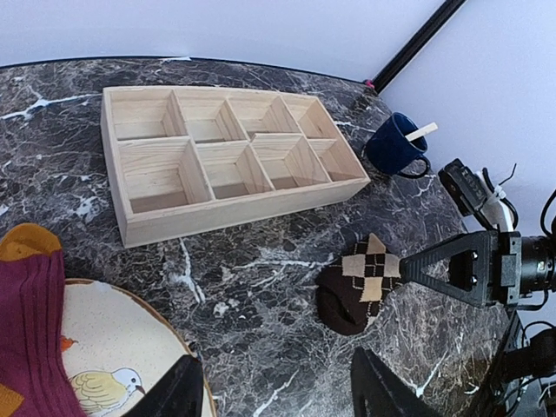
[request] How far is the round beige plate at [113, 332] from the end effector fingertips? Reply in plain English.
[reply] Close to 6.8 inches.
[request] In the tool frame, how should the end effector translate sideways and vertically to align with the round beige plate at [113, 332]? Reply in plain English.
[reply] To center the round beige plate at [113, 332] on the tool axis, the gripper moves 4.9 inches to the left and 3.3 inches down.
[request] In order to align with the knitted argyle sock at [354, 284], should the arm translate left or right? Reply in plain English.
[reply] Right, as far as I can tell.
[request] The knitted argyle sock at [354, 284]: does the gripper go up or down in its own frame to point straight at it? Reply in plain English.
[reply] For pointing at the knitted argyle sock at [354, 284], the required vertical shift in the gripper's own frame is down.
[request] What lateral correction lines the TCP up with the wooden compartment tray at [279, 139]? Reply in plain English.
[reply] For the wooden compartment tray at [279, 139]: 0.3 inches to the right.
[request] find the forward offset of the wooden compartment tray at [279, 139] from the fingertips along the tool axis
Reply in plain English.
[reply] 11.5 inches from the fingertips.
